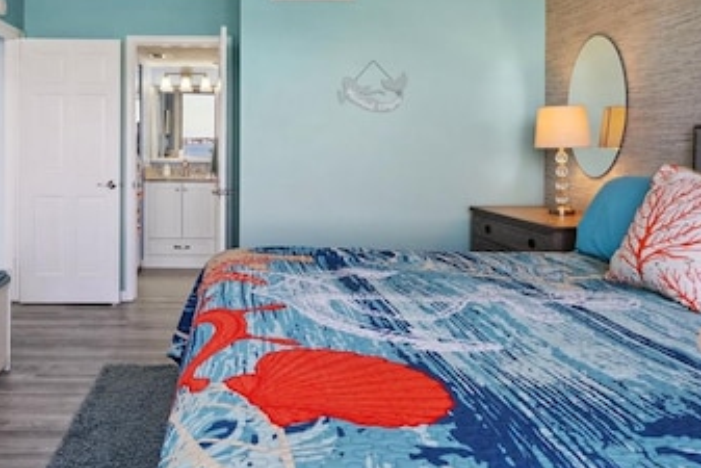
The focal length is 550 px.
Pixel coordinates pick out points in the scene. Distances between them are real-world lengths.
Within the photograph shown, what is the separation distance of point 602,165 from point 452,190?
90 cm

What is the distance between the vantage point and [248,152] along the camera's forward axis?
3.63 m

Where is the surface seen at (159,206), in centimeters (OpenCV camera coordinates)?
(-212, -30, 575)

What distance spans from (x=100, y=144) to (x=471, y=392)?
12.2ft

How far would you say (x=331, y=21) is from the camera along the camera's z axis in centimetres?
363

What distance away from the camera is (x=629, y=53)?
3165mm

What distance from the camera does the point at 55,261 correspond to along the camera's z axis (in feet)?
13.2

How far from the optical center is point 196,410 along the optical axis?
995 mm

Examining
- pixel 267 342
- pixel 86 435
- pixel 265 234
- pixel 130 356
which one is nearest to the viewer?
pixel 267 342

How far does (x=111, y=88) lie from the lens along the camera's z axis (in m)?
3.95

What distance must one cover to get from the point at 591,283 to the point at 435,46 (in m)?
2.24

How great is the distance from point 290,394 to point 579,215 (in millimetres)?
2826

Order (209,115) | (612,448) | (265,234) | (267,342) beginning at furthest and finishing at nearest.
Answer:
(209,115), (265,234), (267,342), (612,448)

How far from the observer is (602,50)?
11.1 feet

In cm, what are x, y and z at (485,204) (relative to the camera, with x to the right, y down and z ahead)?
(87, -22, 400)

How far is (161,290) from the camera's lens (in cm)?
476

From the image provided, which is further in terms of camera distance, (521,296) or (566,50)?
(566,50)

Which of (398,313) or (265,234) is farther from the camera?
(265,234)

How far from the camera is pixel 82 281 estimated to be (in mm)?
4083

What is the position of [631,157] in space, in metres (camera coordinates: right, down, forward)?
(1.42, -0.43, 3.20)

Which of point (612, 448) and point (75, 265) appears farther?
point (75, 265)

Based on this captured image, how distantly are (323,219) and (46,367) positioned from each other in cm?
194

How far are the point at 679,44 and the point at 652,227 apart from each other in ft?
4.31
